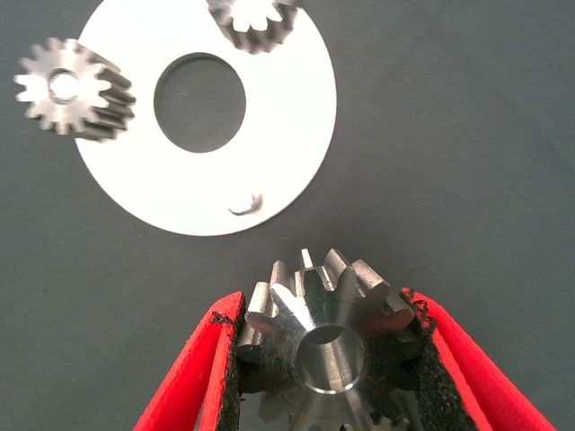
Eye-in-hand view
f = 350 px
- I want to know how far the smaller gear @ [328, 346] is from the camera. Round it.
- 3 in.
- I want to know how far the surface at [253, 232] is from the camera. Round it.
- 7 in.
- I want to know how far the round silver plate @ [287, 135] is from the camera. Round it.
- 7 in.
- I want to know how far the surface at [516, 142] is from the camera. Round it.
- 7 in.
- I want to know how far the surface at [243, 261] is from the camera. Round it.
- 7 in.
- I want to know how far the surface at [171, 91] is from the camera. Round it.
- 7 in.
